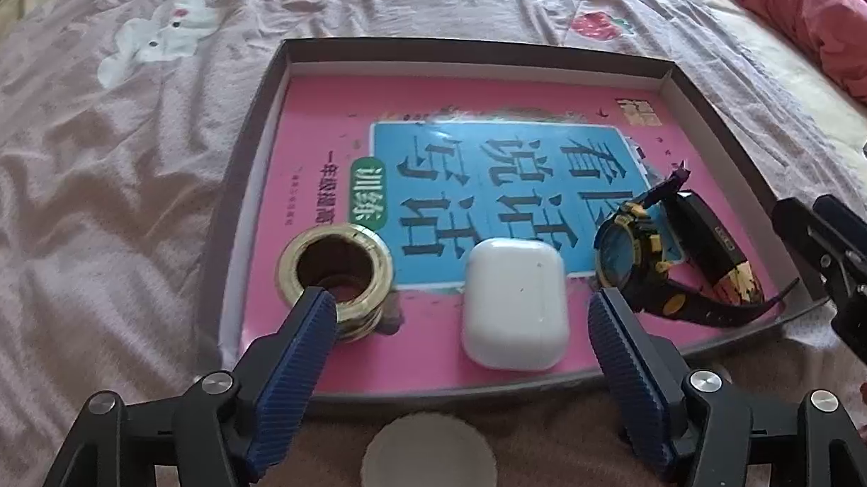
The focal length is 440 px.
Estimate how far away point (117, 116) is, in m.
0.226
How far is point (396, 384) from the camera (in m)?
0.159
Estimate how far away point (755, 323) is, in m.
0.191
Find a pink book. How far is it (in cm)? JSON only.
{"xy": [331, 133], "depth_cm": 25.1}
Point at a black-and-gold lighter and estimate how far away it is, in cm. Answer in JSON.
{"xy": [714, 250], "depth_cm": 20.5}
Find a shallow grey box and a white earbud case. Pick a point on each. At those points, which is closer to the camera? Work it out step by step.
Shallow grey box: at (239, 190), depth ≈ 18.8 cm
White earbud case: at (515, 306), depth ≈ 16.8 cm
Depths: 16.8 < 18.8
Closer to the camera: white earbud case
